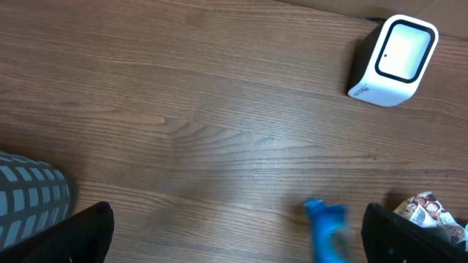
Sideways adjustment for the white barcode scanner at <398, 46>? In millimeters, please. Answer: Looks like 251 millimetres to the right.
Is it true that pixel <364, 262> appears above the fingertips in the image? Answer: No.
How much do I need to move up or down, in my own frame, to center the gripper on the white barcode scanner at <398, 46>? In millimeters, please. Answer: Offset is 32 millimetres up.
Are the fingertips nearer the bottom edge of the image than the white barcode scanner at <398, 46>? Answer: Yes.
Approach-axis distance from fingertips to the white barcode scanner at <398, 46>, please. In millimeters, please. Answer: About 312 millimetres along the axis.
